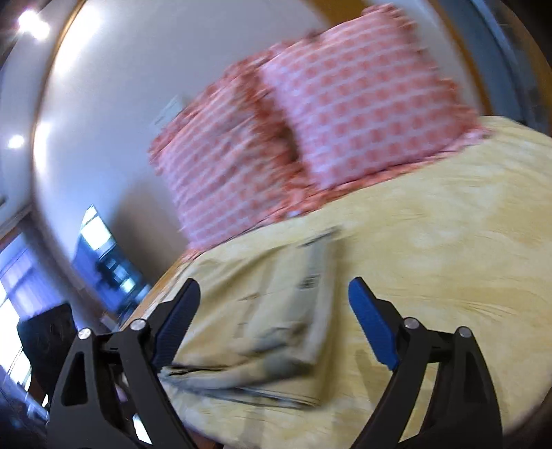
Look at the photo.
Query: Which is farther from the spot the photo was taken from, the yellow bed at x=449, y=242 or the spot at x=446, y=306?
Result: yellow bed at x=449, y=242
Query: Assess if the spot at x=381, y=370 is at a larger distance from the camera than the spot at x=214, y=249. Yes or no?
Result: No
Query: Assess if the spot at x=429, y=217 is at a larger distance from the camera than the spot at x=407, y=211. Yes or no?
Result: No
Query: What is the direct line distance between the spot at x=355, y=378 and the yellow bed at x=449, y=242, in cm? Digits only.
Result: 15.8
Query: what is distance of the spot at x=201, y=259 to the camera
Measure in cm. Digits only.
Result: 63.0
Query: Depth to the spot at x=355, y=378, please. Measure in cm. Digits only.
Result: 11.8
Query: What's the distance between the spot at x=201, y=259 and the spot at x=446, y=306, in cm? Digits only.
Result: 63.2
